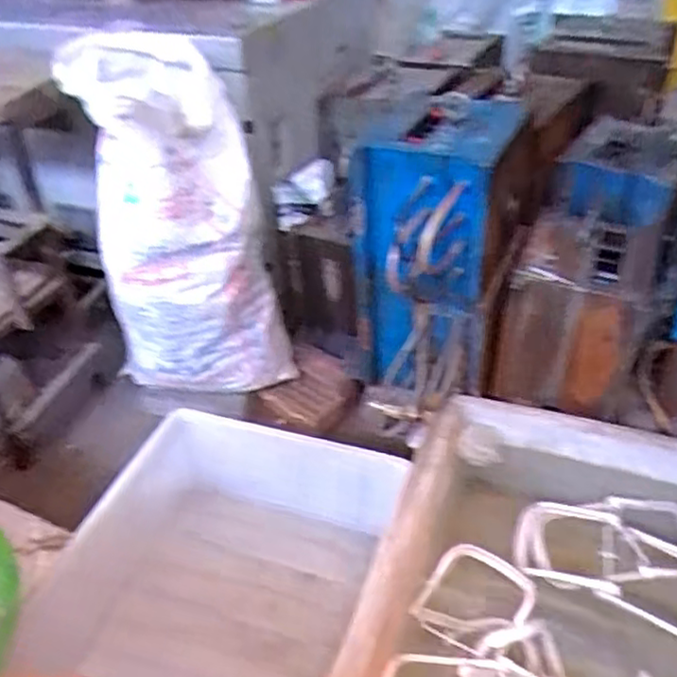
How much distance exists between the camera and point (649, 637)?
115.8 cm

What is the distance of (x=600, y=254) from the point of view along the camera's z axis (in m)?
1.332

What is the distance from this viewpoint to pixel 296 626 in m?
1.331

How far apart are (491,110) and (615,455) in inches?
26.72

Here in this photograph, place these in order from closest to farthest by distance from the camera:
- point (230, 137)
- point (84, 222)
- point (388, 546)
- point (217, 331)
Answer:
1. point (388, 546)
2. point (217, 331)
3. point (230, 137)
4. point (84, 222)

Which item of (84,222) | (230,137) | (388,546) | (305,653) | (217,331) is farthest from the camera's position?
(84,222)

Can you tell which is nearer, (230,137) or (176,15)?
(176,15)

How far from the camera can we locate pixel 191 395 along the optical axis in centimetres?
165.2

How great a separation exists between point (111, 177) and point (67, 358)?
76.8cm

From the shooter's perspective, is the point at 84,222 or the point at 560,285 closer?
the point at 560,285

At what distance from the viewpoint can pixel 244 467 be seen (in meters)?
1.497

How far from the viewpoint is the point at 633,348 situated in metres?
1.378

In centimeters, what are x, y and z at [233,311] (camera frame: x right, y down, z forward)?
(-22.9, -5.8, 145.6)

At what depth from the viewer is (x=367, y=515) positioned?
1433 mm

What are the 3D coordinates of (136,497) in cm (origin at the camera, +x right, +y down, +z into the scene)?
(-45.5, 35.9, 151.2)

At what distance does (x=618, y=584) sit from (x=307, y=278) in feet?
3.194

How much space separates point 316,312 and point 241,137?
1.552 ft

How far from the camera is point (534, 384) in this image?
1550 mm

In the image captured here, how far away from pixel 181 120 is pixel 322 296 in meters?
0.562

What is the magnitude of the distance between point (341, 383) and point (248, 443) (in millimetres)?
355

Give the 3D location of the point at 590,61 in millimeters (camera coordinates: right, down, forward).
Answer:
(415, -456, 1106)

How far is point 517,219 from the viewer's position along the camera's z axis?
1.250 meters

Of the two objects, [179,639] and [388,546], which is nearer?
[388,546]
